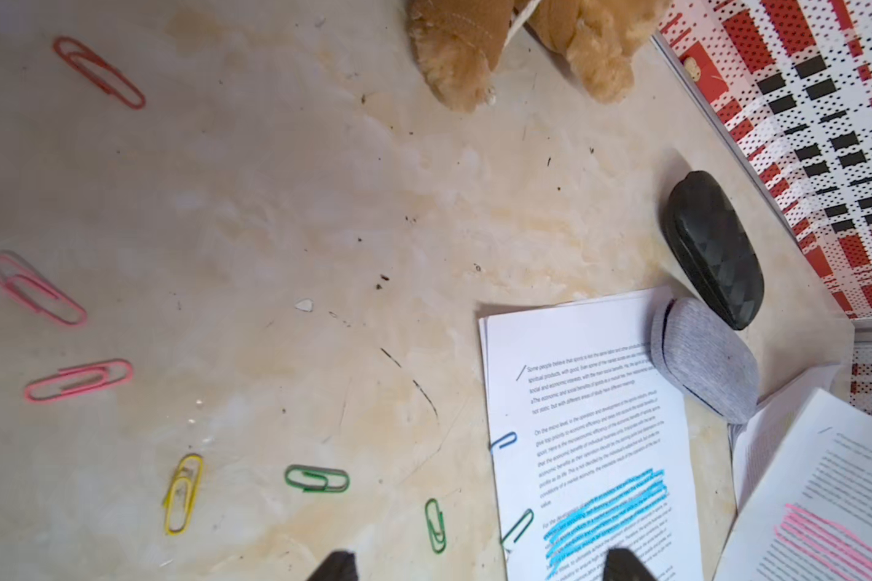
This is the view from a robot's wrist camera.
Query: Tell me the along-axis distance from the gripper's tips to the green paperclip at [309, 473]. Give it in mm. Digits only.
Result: 79
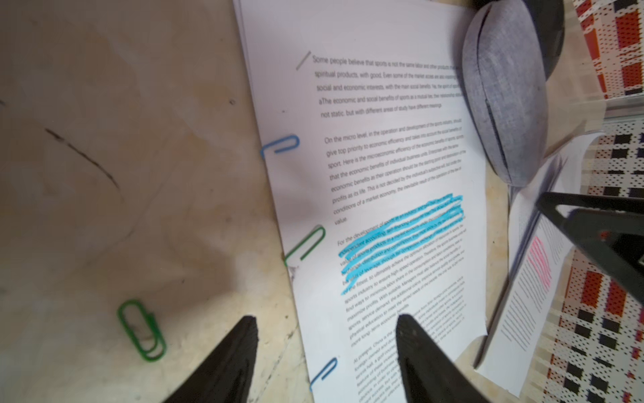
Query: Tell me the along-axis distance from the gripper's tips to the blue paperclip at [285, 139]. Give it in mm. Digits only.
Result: 52
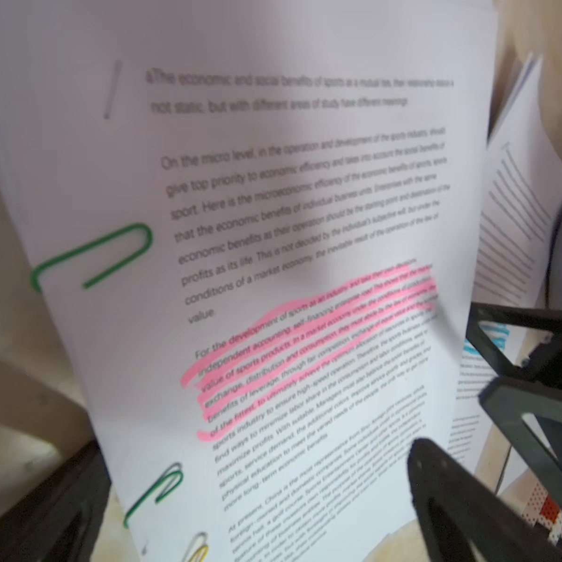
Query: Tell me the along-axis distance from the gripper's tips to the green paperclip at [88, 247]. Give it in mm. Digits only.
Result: 15
